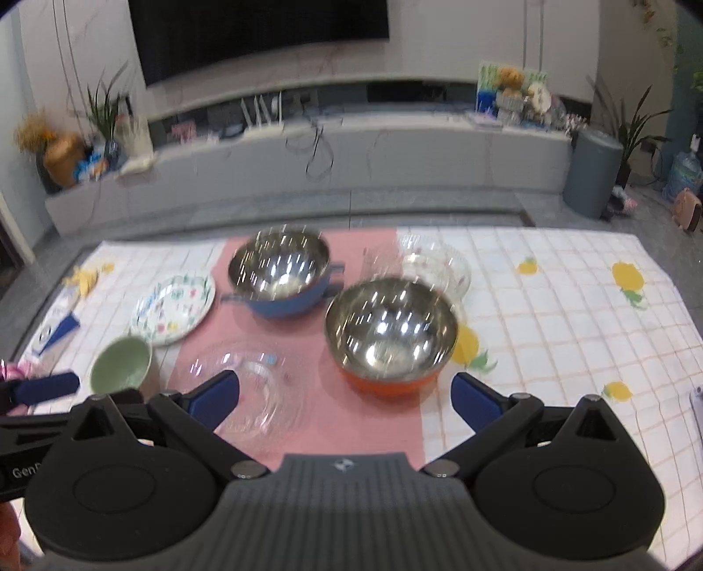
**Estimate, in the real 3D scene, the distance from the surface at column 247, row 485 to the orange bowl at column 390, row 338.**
About 0.289 m, straight-line.

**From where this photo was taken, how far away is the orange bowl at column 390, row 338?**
It's about 0.331 m away.

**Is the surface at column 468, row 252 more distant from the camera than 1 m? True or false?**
False.

